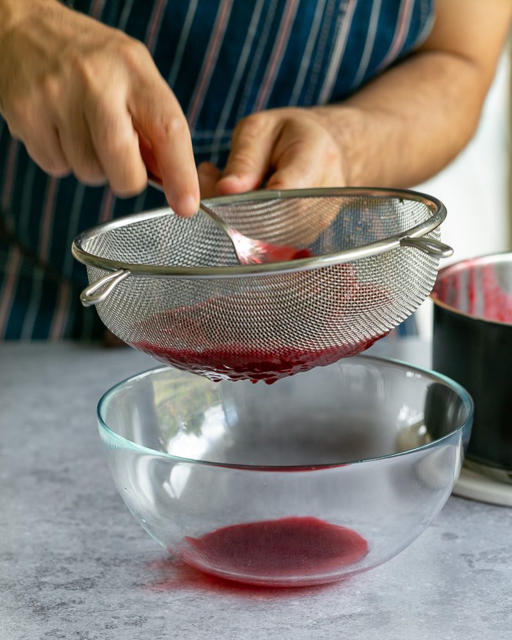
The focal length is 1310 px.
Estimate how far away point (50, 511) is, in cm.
75.9
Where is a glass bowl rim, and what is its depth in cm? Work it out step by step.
Location: (290, 467)
Endpoints: (101, 429), (472, 413)
Apparent size = sqrt((472 - 101)^2 + (429 - 413)^2) = 371 px
True size ≈ 19.4 cm
Distance from the camera = focal length * true size / apparent size = 1310 * 19.4 / 371 = 68.5 cm
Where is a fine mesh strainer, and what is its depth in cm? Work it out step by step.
Location: (264, 301)
Endpoints: (82, 301), (448, 255)
Apparent size = sqrt((448 - 82)^2 + (301 - 255)^2) = 369 px
True size ≈ 20.1 cm
Distance from the camera = focal length * true size / apparent size = 1310 * 20.1 / 369 = 71.4 cm
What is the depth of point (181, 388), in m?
0.778
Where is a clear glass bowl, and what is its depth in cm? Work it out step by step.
Location: (287, 466)
Endpoints: (111, 471), (461, 458)
Apparent size = sqrt((461 - 111)^2 + (471 - 458)^2) = 350 px
True size ≈ 18.0 cm
Distance from the camera = focal length * true size / apparent size = 1310 * 18.0 / 350 = 67.4 cm
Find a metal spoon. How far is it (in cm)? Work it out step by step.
Location: (245, 242)
Endpoints: (148, 178), (309, 256)
Apparent size = sqrt((309 - 148)^2 + (256 - 178)^2) = 179 px
True size ≈ 11.3 cm
Distance from the camera = focal length * true size / apparent size = 1310 * 11.3 / 179 = 82.7 cm
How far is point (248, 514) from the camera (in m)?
0.655
